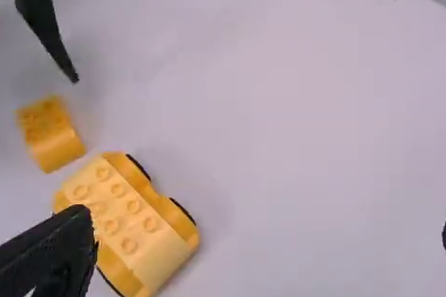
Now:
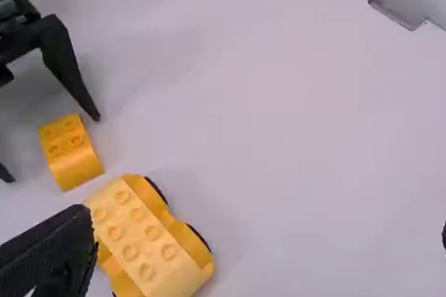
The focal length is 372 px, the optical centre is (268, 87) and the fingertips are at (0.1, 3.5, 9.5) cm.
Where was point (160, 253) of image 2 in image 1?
[142, 227]
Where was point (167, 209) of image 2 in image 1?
[150, 185]
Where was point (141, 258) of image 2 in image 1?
[123, 232]
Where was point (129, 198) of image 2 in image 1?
[110, 175]
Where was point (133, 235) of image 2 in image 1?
[115, 211]
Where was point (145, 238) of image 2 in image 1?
[127, 213]
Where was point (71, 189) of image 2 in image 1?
[53, 171]
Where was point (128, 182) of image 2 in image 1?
[108, 159]
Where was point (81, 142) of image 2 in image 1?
[62, 124]
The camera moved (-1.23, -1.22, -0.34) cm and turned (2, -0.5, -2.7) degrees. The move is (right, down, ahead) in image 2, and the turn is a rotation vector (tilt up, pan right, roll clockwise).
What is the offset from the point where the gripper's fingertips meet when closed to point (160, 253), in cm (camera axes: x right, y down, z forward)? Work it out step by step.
Same point in image 1: (142, 227)
Lens distortion: small
Without the rotation = (142, 227) rotated by (-2, 0.5, 2.7) degrees = (137, 235)
Disparity in x = 137 − 160 = -23 px
Pixels from centre = 137 − 268 = -131 px
Depth = (focal length × move right − pixels from centre × move ahead) / disparity = (372 × (-1.23) − (-131) × (-0.34)) / (-23) = (-457.56 − 44.54) / (-23) = -502.1 / (-23) = 21.8 cm
Right of the camera = (x − centre x) × depth / focal length = (160 − 268) × 21.8 / 372 = -6.3 cm
Down from the camera = (y − centre y) × depth / focal length = (253 − 87) × 21.8 / 372 = 9.7 cm
From the fingertips = (right, down, depth) − fingertips = (-6.3, 9.7, 21.8) − (0.1, 3.5, 9.5) = (-6.4, 6.2, 12.3) cm
If I closed now, would that point be between the fingertips? no
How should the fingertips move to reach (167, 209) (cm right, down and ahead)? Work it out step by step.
Same point in image 1: (150, 185)
Lens distortion: small
Without the rotation = (150, 185) rotated by (-2, 0.5, 2.7) degrees = (148, 193)
Disparity in x = 148 − 167 = -19 px
Pixels from centre = 148 − 268 = -120 px
Depth = (focal length × move right − pixels from centre × move ahead) / disparity = (372 × (-1.23) − (-120) × (-0.34)) / (-19) = (-457.56 − 40.8) / (-19) = -498.36 / (-19) = 26.2 cm
Right of the camera = (x − centre x) × depth / focal length = (167 − 268) × 26.2 / 372 = -7.1 cm
Down from the camera = (y − centre y) × depth / focal length = (209 − 87) × 26.2 / 372 = 8.6 cm
From the fingertips = (right, down, depth) − fingertips = (-7.1, 8.6, 26.2) − (0.1, 3.5, 9.5) = (-7.2, 5.1, 16.7) cm
If I closed now, would that point be between the fingertips? no
